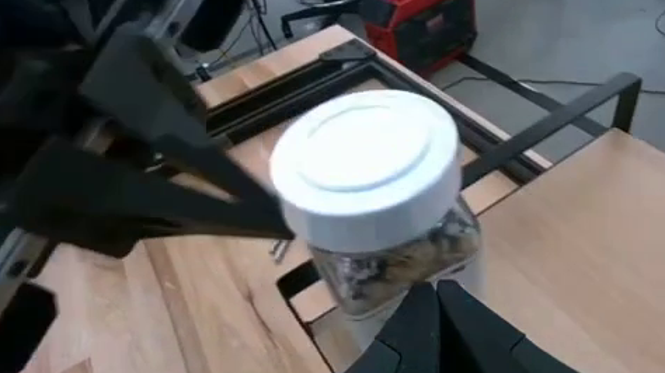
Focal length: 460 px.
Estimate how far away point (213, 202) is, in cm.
14.9
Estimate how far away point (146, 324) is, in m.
0.404
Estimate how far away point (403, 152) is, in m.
0.103
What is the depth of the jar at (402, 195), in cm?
10.3
